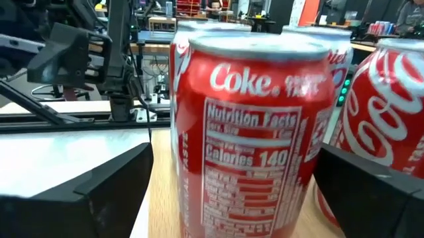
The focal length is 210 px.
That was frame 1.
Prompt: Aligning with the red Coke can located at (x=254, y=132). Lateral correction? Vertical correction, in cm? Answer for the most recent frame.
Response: Shift it 0.4 cm right and 2.7 cm up.

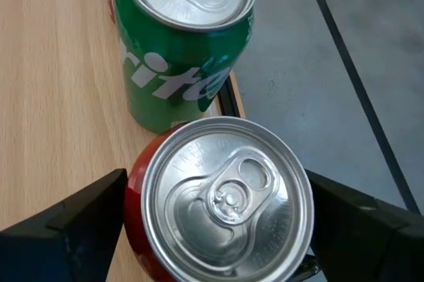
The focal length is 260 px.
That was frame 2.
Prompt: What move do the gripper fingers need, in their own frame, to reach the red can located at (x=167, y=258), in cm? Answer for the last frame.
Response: 1.5 cm left, 0.0 cm down and 4.1 cm back from the fingertips.

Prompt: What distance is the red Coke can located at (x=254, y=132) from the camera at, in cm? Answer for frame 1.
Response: Maybe 7.0 cm.

